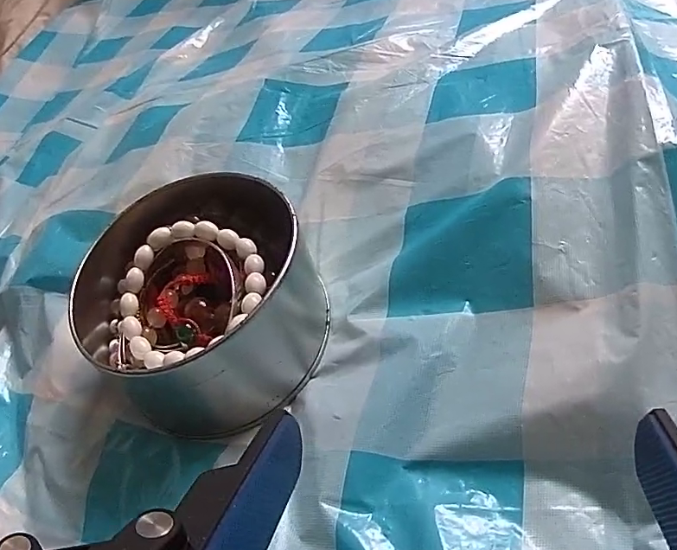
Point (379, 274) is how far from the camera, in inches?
8.3 in

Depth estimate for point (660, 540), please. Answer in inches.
4.6 in

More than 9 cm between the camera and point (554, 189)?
yes

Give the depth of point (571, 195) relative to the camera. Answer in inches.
7.2 in

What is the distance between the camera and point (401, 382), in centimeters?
17.7 cm

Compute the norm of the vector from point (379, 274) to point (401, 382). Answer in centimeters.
5.0 cm

